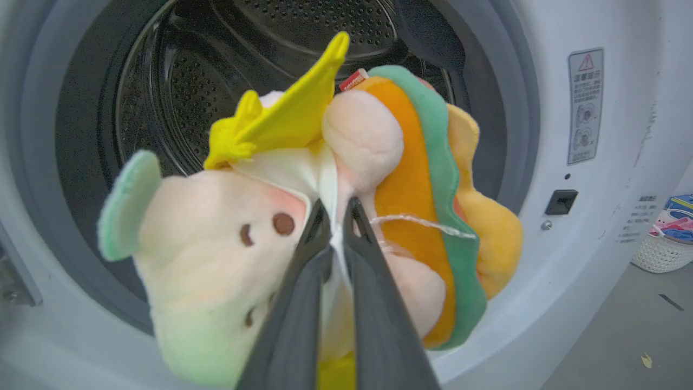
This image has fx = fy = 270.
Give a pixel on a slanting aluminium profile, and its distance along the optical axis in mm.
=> slanting aluminium profile not visible
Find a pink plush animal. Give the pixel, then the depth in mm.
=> (206,243), 78 millimeters
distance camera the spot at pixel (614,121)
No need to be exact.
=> approximately 179 millimeters
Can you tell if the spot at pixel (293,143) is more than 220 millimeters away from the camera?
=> no
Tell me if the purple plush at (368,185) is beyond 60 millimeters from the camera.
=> not found
